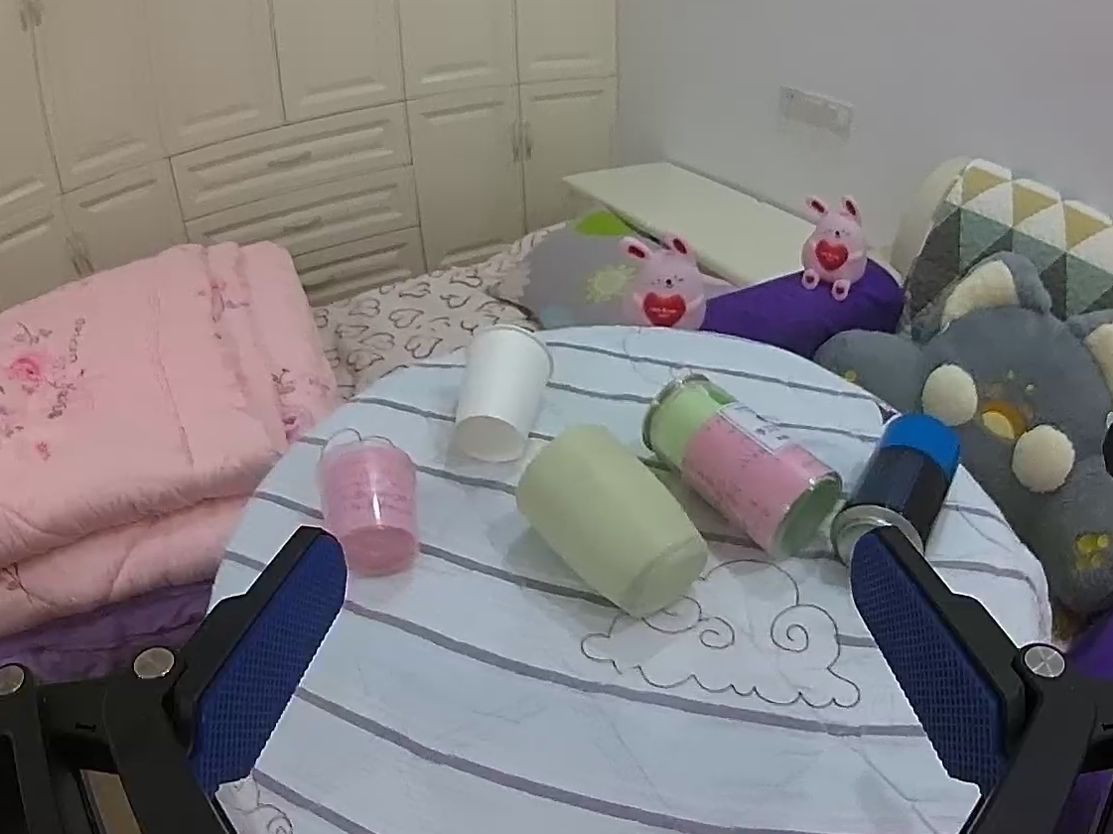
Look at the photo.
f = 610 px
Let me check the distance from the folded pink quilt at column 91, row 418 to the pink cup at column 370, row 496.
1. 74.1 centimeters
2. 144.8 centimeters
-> 1.
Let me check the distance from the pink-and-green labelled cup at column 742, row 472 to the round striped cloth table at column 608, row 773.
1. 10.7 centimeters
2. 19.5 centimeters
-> 2.
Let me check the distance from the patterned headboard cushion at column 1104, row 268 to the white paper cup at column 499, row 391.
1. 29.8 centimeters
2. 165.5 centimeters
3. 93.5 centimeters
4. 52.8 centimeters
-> 3.
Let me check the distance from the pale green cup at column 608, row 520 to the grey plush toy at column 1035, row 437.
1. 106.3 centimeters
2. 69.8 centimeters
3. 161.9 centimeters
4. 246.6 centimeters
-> 2.
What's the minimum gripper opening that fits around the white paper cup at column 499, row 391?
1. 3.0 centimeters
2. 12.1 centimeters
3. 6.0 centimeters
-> 3.
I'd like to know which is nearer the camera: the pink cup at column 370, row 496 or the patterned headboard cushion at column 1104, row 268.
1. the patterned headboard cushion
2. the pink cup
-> 2.
